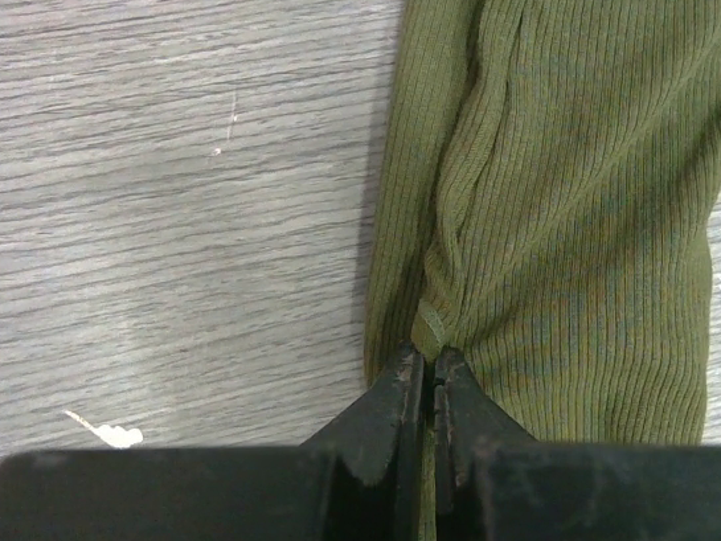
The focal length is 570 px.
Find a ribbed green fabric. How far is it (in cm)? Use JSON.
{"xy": [573, 72], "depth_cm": 15.3}
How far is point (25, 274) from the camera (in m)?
0.14
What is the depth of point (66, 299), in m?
0.14
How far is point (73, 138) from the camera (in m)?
0.14
